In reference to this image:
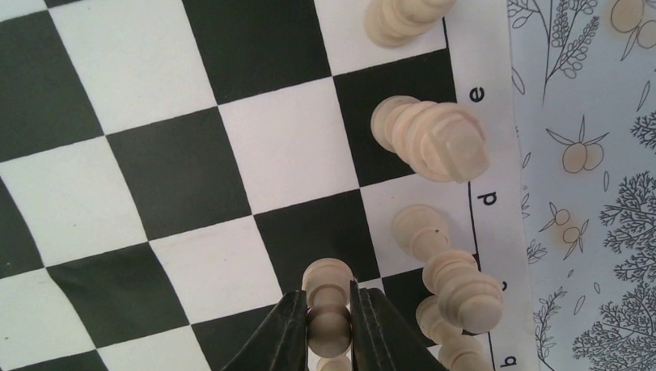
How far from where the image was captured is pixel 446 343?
0.374 feet

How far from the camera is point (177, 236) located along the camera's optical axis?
0.392 ft

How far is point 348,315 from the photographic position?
87 millimetres

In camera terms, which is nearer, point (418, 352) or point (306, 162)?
point (418, 352)

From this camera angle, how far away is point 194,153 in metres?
0.112

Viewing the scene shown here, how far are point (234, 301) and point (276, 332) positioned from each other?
0.218 feet

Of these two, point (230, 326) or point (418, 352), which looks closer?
point (418, 352)

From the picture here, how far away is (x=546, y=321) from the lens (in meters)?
0.141

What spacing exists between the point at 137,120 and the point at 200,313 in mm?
72

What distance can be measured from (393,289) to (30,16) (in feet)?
0.473

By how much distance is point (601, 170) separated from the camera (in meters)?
0.123

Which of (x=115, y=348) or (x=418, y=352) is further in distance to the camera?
(x=115, y=348)

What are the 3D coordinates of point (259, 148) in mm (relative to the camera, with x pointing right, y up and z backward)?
(-22, 12, -113)

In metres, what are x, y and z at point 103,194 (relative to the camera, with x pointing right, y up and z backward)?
(-0.074, -0.003, -0.114)

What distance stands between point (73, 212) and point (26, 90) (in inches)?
1.58

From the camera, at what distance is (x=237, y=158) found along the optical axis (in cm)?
11.3

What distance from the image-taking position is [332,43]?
10.5 centimetres

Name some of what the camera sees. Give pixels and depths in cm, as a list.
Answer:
- pale pawn (327, 280): 10.0 cm
- chessboard (179, 174): 11.4 cm
